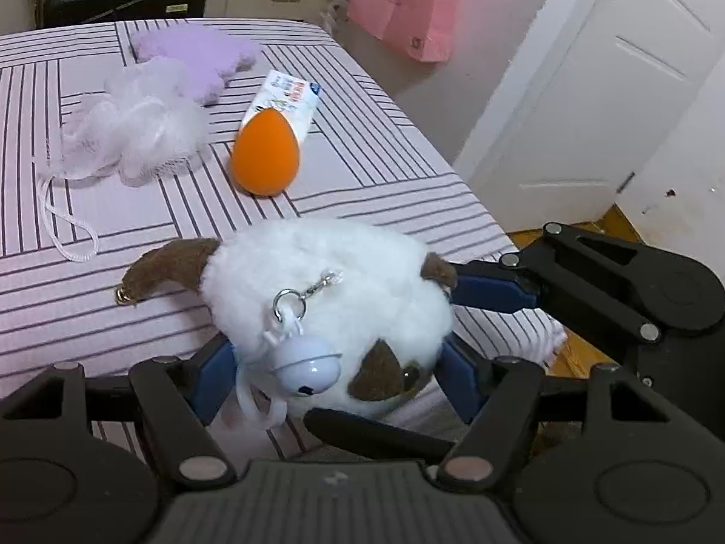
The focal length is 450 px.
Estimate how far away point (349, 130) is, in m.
0.341
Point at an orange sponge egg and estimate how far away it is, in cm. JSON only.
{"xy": [266, 151], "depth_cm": 24.4}
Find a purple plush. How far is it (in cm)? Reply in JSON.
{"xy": [200, 54], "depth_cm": 29.4}
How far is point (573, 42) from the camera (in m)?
0.797
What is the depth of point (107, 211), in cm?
22.4
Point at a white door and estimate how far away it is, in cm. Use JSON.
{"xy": [625, 39], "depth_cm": 83.3}
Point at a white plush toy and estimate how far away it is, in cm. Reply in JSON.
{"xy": [329, 293], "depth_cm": 13.3}
